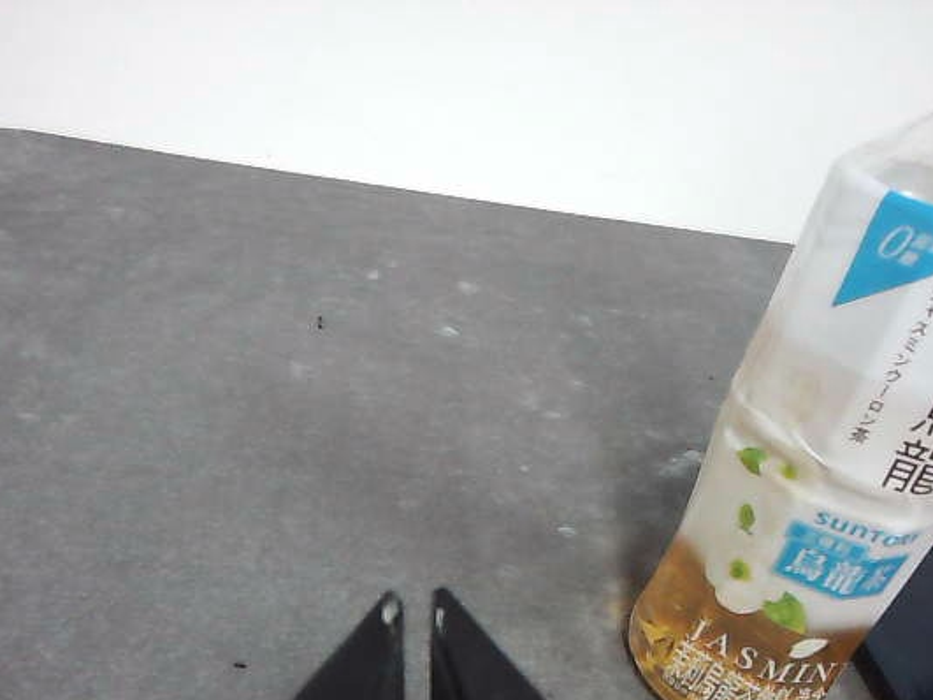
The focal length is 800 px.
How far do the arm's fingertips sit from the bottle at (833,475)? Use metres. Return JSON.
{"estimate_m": 0.125}

